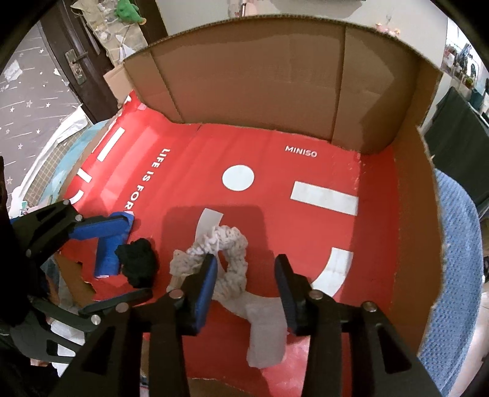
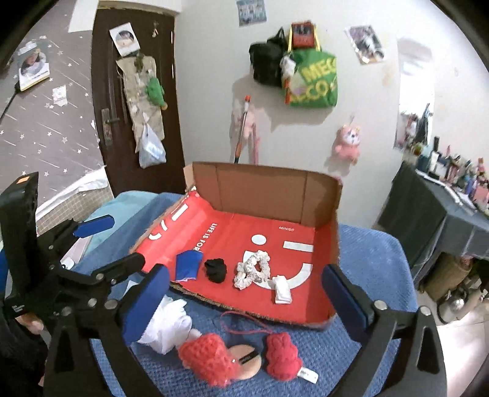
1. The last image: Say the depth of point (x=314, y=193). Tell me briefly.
38.3 centimetres or so.
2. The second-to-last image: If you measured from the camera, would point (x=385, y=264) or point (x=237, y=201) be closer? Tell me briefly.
Pretty sure it's point (x=385, y=264).
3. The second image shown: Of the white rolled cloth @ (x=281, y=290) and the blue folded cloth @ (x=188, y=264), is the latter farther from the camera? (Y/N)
Y.
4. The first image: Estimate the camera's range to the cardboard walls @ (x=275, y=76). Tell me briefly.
The depth is 14.3 centimetres.
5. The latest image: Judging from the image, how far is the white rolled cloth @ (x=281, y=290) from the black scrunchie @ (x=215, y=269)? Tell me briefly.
They're about 11.6 centimetres apart.
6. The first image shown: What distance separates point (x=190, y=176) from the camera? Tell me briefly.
Close to 19.7 centimetres.
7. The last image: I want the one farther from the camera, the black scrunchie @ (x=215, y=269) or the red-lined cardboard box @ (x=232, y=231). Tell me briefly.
That's the red-lined cardboard box.
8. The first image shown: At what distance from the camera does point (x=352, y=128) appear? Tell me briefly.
I'd say 15.4 centimetres.
